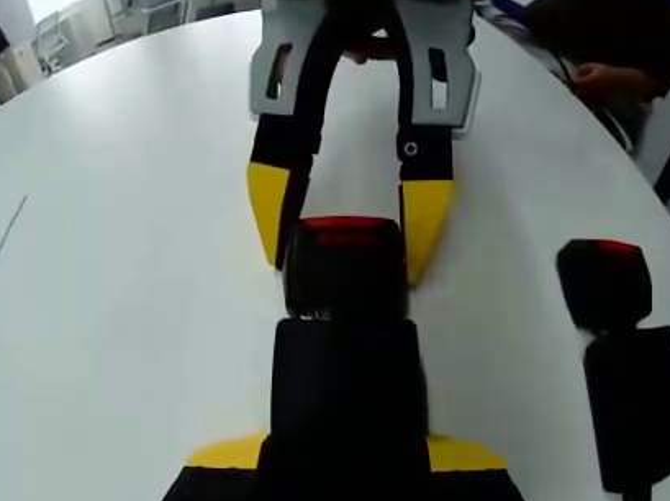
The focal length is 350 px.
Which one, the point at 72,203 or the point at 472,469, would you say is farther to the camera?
the point at 72,203

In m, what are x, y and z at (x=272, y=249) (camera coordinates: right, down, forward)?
(-0.029, 0.000, 0.158)

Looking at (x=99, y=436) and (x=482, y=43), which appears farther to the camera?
(x=482, y=43)

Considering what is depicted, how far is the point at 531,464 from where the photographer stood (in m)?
0.106

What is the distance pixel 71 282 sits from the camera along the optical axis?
16.6 cm

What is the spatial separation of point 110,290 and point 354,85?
245 millimetres

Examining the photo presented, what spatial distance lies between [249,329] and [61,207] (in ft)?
0.654

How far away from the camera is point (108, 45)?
306.3 cm

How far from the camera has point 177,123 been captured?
256 millimetres

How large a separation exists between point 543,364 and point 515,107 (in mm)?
235

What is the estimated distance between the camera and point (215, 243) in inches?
7.01

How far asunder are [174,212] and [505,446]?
212 millimetres

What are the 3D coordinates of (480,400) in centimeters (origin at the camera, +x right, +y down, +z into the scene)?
(6.1, 6.2, 12.5)

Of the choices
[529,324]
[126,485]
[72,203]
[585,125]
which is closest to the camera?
[126,485]

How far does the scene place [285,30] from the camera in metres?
0.132

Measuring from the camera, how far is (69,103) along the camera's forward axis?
0.337 meters

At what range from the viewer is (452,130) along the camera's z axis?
0.422ft

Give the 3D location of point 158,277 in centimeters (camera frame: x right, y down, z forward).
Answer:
(-9.3, 1.3, 16.6)

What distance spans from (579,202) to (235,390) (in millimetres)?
236

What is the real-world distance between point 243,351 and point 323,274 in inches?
1.97

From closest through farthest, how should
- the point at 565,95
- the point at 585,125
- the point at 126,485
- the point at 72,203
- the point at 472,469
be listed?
1. the point at 472,469
2. the point at 126,485
3. the point at 72,203
4. the point at 585,125
5. the point at 565,95

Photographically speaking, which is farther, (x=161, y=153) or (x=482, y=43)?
(x=482, y=43)

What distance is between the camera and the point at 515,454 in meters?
0.110
